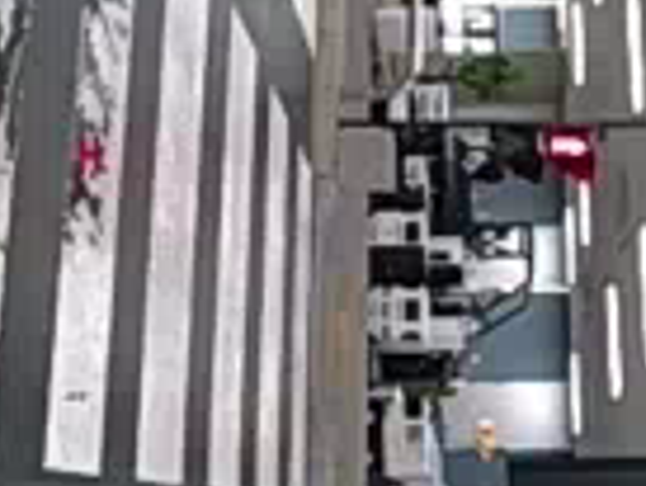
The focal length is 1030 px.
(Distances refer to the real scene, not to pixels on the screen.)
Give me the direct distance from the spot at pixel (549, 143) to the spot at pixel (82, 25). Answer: About 4.781 meters apart.
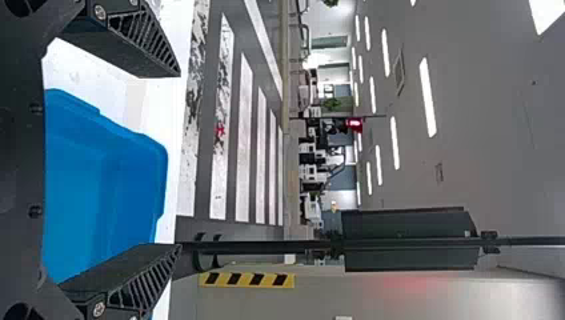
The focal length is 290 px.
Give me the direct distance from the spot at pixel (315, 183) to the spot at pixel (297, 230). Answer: About 2.873 meters apart.
